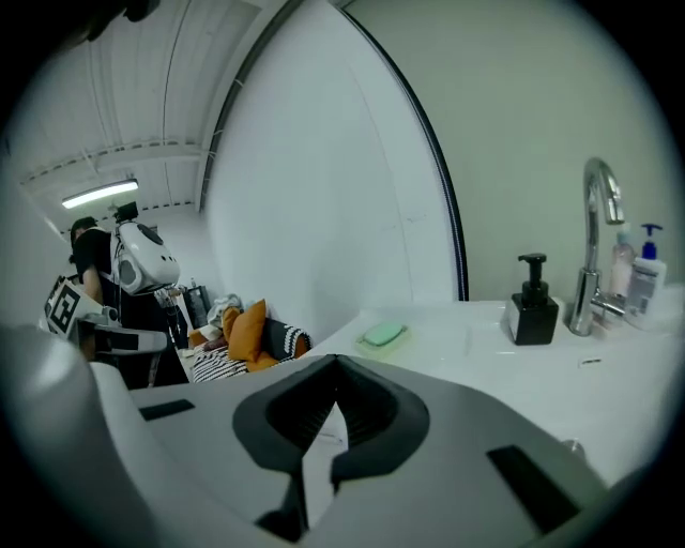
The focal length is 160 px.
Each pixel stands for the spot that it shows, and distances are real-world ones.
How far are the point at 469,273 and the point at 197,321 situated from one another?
3.91 meters

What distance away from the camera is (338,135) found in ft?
1.27

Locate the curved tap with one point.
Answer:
[594, 247]

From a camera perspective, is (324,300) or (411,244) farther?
(324,300)

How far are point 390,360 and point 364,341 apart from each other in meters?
0.07

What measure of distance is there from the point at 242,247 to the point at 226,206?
58.4cm

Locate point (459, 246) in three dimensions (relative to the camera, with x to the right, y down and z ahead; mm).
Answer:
(355, -89, 413)

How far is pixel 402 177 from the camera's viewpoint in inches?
12.53

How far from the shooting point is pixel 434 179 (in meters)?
0.28

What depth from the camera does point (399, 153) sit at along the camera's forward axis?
305 mm

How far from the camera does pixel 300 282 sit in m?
0.70

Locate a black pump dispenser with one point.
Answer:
(533,300)

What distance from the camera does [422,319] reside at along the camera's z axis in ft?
1.09

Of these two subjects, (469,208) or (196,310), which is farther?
(196,310)

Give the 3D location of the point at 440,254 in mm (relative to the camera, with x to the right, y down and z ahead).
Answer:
(214, -48, 311)

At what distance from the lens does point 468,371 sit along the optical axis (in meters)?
0.18

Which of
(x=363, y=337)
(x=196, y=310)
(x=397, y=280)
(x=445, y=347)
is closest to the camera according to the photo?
(x=445, y=347)

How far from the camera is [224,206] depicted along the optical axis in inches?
53.64

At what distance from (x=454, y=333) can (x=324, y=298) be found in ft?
1.45
